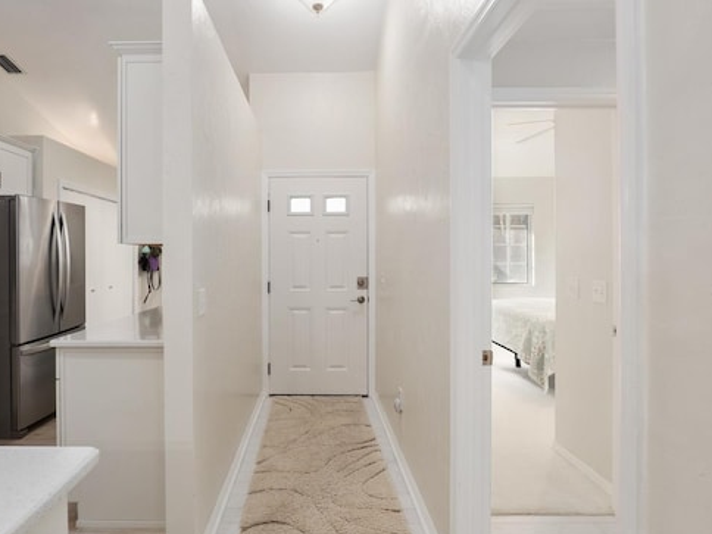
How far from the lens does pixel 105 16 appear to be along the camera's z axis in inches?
124

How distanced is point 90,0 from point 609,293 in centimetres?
398

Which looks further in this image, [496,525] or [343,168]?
[343,168]

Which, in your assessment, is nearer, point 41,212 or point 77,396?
point 77,396

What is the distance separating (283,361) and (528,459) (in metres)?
2.13

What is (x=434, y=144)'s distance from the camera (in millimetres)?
1936

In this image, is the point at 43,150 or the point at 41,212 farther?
the point at 43,150

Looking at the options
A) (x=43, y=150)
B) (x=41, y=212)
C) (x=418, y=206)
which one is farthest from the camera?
(x=43, y=150)

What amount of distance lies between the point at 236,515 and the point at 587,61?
2.95 metres

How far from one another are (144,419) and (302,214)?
8.03ft

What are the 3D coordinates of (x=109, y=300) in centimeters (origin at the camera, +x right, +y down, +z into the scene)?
(-292, 40, 493)

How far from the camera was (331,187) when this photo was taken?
407 cm

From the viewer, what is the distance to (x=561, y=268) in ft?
9.43

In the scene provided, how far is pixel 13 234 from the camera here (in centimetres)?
289

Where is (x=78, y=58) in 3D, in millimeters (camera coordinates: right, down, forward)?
(-2394, -1803, 3507)

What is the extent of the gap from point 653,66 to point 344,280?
11.2ft

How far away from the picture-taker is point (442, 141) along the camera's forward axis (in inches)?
71.3

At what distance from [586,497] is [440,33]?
7.86ft

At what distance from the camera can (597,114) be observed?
104 inches

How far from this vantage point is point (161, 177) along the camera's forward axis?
189cm

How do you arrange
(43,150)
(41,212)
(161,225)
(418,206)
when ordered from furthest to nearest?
1. (43,150)
2. (41,212)
3. (418,206)
4. (161,225)

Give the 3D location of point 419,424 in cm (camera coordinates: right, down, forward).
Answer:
(31, 78, 226)

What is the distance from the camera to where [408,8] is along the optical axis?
2509 mm
